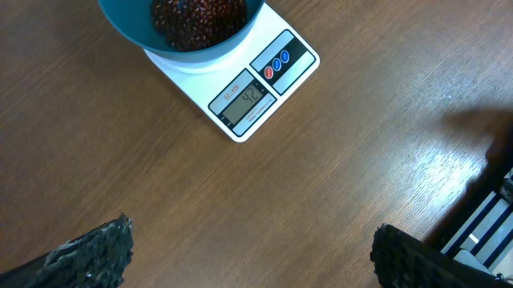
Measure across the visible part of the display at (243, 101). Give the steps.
Real span ~ 5.1 cm
Endpoints: (227, 119), (256, 89)
Span in the image = sqrt((256 - 227)**2 + (119 - 89)**2) = 42 px
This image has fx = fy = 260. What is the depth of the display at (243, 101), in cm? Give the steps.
Depth = focal length * real span / span in the image = 260 * 5.1 / 42 = 31.6 cm
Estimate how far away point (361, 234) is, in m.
0.322
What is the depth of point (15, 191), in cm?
32.0
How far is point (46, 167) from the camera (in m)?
0.323
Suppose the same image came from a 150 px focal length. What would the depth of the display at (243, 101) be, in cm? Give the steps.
Depth = focal length * real span / span in the image = 150 * 5.1 / 42 = 18.2 cm
